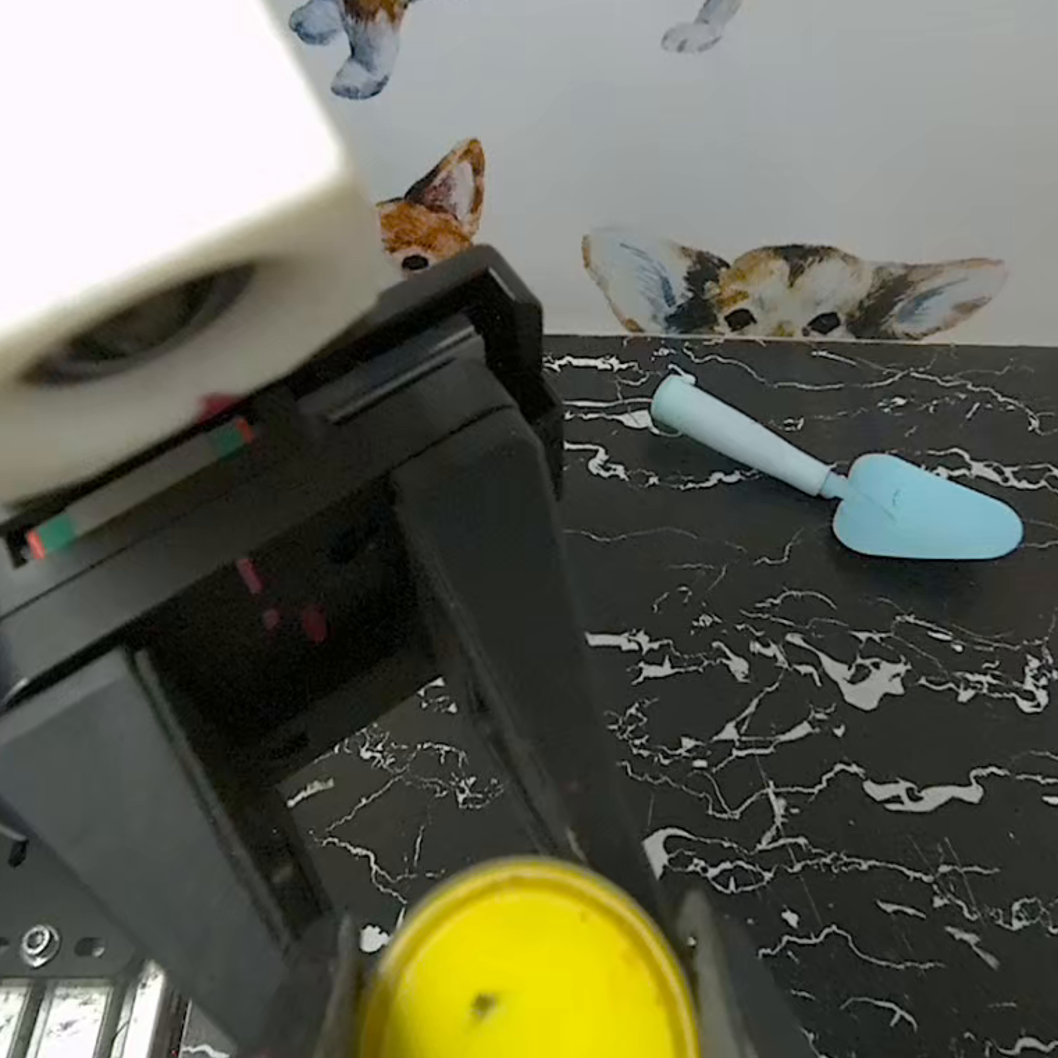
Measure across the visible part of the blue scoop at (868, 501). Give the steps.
Actual size: about 18.9 cm
Edge pixels: (652, 417), (1003, 554)
Apparent size = sqrt((1003 - 652)^2 + (554 - 417)^2) = 377 px
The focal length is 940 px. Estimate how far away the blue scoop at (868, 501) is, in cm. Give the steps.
Distance = focal length * actual size / apparent size = 940 * 18.9 / 377 = 47.1 cm
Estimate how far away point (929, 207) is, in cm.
59.4
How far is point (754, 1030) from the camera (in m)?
0.076
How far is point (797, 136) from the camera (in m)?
0.561
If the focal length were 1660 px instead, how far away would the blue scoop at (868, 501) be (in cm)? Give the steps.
Distance = focal length * actual size / apparent size = 1660 * 18.9 / 377 = 83.2 cm
